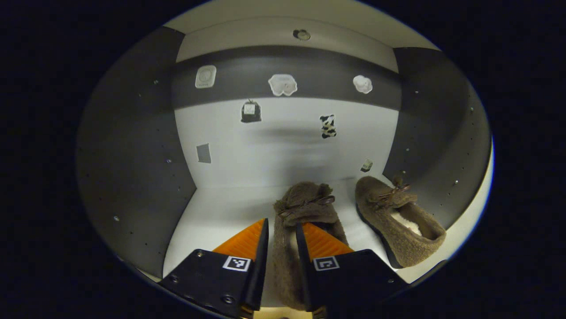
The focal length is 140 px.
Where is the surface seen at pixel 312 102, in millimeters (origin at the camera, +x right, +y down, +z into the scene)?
(49, -112, 214)

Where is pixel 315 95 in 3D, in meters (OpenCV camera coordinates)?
(0.053, -0.124, 0.209)

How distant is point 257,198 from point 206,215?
109mm

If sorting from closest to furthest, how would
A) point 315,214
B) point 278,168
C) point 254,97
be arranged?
point 315,214 < point 254,97 < point 278,168

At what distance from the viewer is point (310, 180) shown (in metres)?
0.300

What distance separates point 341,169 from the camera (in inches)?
11.58

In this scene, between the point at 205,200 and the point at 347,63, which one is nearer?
the point at 347,63

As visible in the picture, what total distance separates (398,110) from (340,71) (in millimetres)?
179

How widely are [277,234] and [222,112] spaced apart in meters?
0.218

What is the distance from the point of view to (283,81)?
0.192m

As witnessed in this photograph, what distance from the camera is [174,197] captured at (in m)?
0.190

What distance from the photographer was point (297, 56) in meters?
0.169

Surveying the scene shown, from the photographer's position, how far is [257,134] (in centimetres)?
23.6

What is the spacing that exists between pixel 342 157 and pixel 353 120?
91mm

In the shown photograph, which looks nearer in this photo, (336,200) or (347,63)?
(347,63)

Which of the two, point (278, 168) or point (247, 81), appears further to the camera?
point (278, 168)

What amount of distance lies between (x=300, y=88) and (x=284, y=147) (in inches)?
4.79

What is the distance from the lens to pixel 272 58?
16.8cm

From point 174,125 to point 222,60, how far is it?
15.6cm

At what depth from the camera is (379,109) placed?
0.744 ft

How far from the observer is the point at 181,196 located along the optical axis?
0.213 m

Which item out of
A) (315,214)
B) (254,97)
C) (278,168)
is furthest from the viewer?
(278,168)

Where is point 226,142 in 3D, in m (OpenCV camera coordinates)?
(-0.103, -0.039, 0.237)
